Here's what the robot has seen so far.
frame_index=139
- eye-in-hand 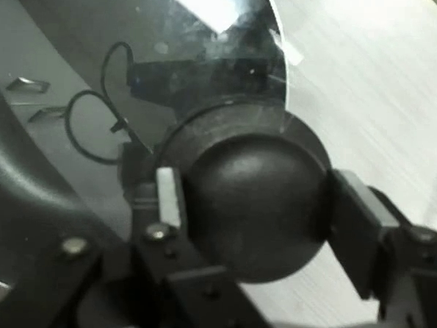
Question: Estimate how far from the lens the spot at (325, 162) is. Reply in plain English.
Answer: It's roughly 6.5 inches from the lens.

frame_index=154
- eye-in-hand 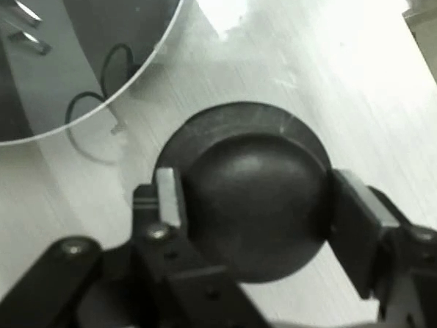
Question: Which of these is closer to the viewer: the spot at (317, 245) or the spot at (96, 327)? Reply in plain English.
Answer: The closer one is the spot at (96, 327).

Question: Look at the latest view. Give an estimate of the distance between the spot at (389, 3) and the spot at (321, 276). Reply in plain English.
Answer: Around 7.9 inches, point to point.

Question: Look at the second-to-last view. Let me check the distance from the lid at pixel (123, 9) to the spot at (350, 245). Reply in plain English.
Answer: 4.4 inches or so.

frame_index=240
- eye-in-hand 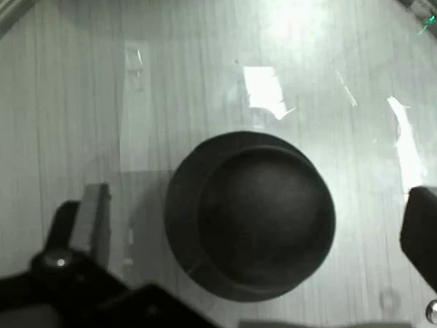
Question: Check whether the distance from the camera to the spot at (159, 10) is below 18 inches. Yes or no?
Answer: Yes

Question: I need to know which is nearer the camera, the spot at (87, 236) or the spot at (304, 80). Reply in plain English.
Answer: That would be the spot at (87, 236).

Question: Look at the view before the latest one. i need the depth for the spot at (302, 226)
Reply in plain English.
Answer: The camera is 6.3 inches from the spot at (302, 226).

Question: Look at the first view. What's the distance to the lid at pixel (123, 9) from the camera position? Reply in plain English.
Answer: Its depth is about 7.6 inches.

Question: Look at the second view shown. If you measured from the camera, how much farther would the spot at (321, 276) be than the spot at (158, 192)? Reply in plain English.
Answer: 10.5 inches more distance.

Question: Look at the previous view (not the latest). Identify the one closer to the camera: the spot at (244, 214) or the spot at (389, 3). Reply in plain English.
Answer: Looks like the spot at (244, 214).

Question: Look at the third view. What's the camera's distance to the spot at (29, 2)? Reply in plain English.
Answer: Approximately 8.7 inches.

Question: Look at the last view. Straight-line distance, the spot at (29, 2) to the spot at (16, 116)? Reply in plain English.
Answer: Approximately 2.0 inches.

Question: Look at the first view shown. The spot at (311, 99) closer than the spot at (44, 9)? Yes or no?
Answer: No

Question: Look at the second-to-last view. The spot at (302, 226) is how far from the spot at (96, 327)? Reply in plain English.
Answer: About 2.7 inches apart.

